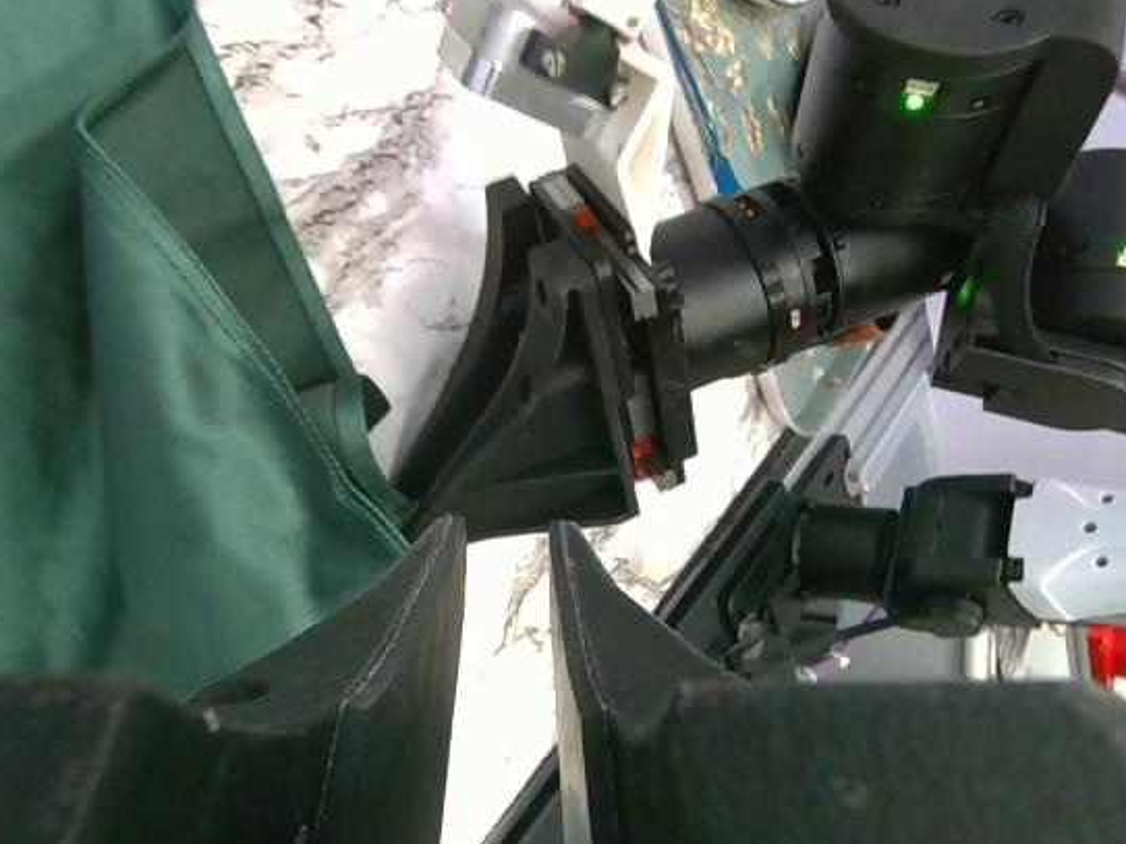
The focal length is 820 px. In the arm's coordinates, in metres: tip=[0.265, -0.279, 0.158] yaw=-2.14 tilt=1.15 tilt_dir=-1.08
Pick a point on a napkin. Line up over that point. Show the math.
Napkin: pixel (38, 343)
Where the gripper would land: (252, 519)
Offset right in the image ≈ -0.039 m
Offset up in the image ≈ 0.048 m
Image right, in the arm's axes = (cos(yaw), sin(yaw)) = (cos(-2.14), sin(-2.14)) = (-0.539, -0.842)
Image up, in the arm's axes = (-sin(yaw), cos(yaw)) = (0.842, -0.539)
Move = offset right * image right + offset up * image up = -0.039 * (-0.539, -0.842) + 0.048 * (0.842, -0.539) = (0.061, 0.007) m
New position = tip + move = (0.265, -0.279) + (0.061, 0.007) = (0.326, -0.272) m
Length of the move = sqrt(0.061^2 + 0.007^2) = 0.061 m
Lined up before moving (within 0.02 m)? 0.061 >= 0.02, so no
